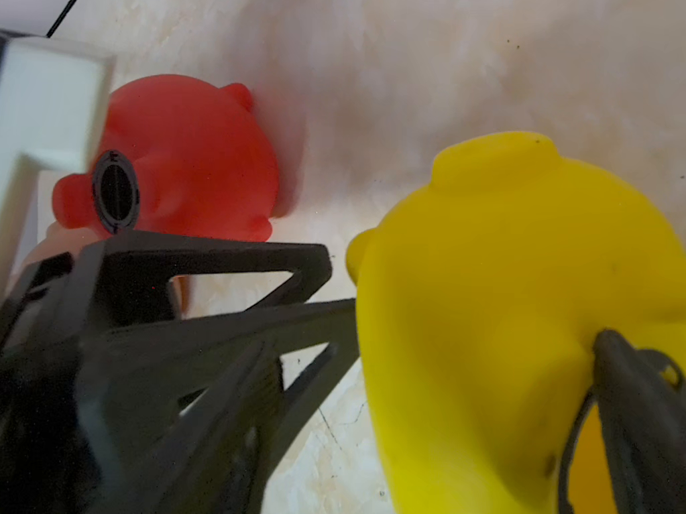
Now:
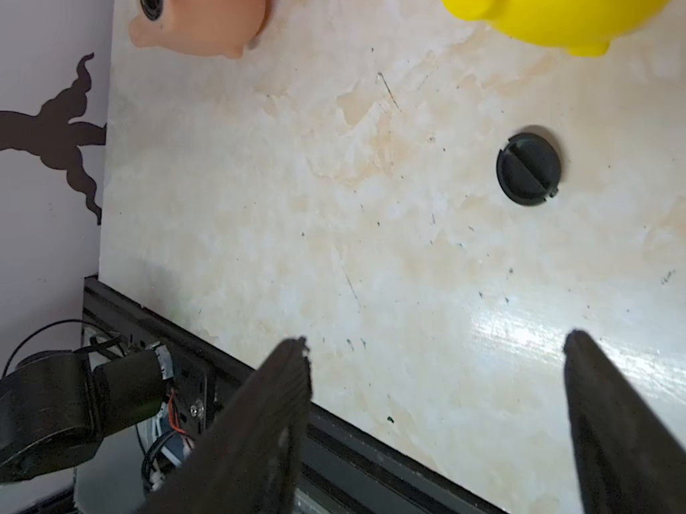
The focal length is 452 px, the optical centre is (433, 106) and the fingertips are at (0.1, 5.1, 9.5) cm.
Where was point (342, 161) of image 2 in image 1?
[285, 510]
